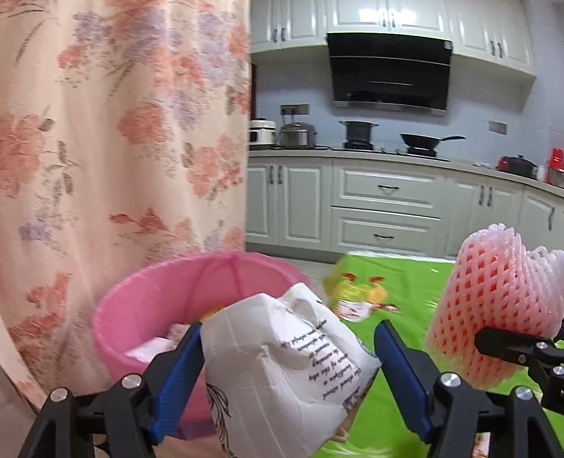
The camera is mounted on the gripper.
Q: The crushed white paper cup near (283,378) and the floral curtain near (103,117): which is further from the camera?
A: the floral curtain
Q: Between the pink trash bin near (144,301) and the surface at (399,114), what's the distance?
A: 2214 millimetres
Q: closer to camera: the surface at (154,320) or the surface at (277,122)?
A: the surface at (154,320)
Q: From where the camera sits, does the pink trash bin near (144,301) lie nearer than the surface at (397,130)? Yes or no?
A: yes
